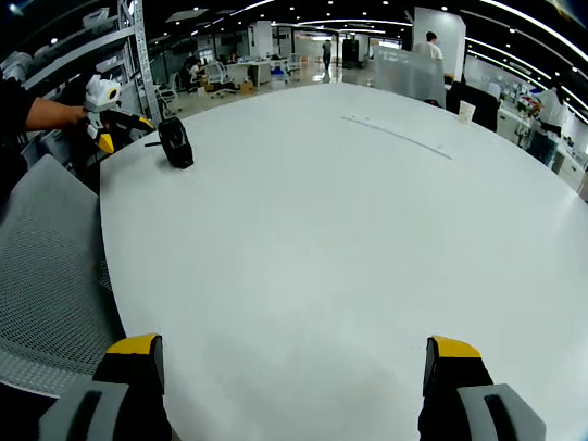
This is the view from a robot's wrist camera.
Estimate the real-world distance between the surface at (210,263) and the surface at (291,72). roughly 4.98 m
What's the z-distance of the surface at (116,350) from the camera? roughly 0.07 m
Estimate the distance that separates the surface at (116,350) and the surface at (383,50). roughly 1.32 m
I need to know if the surface at (224,91) is closer than 3 m to the camera. Return a boolean. false
So how far away from us is the surface at (383,50) in this picture? roughly 0.86 m
